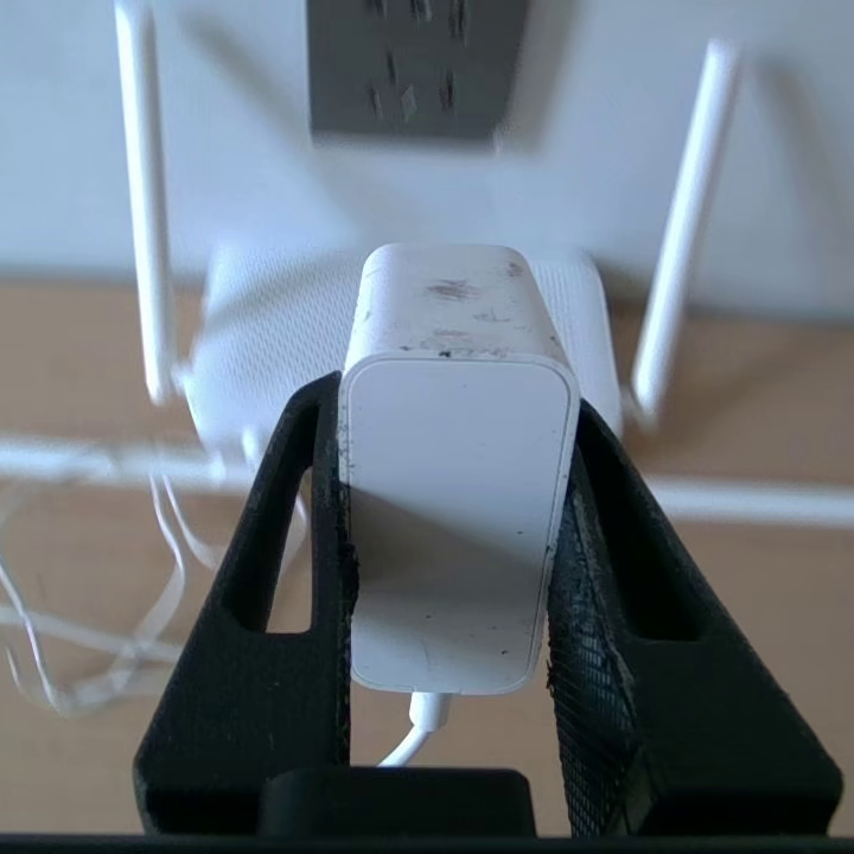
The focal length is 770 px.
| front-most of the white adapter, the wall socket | the white adapter |
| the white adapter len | 2.9 in |
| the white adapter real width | 1.2 in |
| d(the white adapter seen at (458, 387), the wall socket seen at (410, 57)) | 9.4 in |
